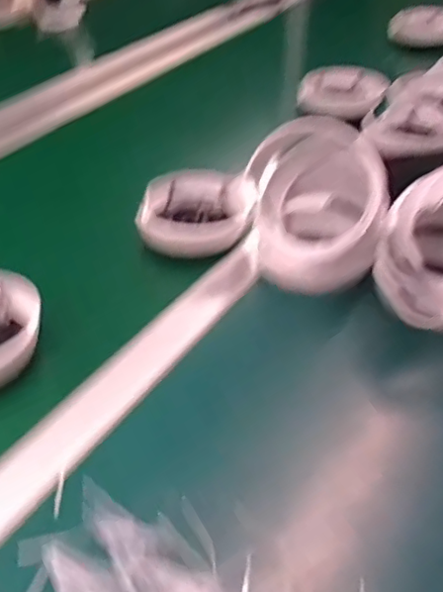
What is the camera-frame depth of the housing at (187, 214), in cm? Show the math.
Edge pixels: (135, 214), (251, 214)
Real size parallel to the image plane: about 12.4 cm
Size in pixels = 251 - 135 = 116 px
Focal length: about 610 px
Distance from the camera = focal length * real size / size in pixels = 610 * 12.4 / 116 = 65.2 cm
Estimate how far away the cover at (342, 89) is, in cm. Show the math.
Edge pixels: (299, 83), (382, 97)
Real size parallel to the image plane: about 12.1 cm
Size in pixels = sqrt((382 - 299)^2 + (97 - 83)^2) = 84 px
Distance from the camera = focal length * real size / size in pixels = 610 * 12.1 / 84 = 87.9 cm
